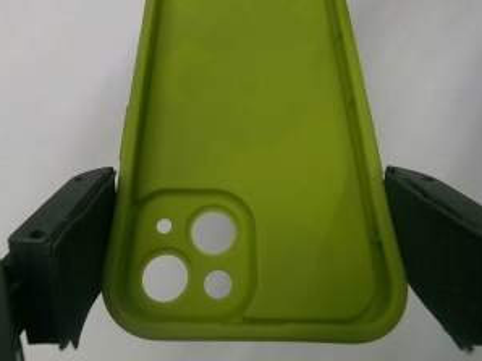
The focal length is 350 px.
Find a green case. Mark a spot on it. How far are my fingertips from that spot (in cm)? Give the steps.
Where the fingertips would meet: at (240, 190), depth ≈ 11.4 cm
Green case: at (249, 146), depth ≈ 9.9 cm
Forward = object depth - fingertip depth = 9.9 - 11.4 = -1.5 cm
Right of the fingertips ≈ 0.1 cm
Down from the fingertips ≈ -1.3 cm
Distance = √(forward² + right² + down²) = √((-1.5)² + 0.1² + (-1.3)²) = 2.0 cm
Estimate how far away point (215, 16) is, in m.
0.13
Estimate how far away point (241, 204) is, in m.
0.09
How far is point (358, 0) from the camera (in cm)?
22.9
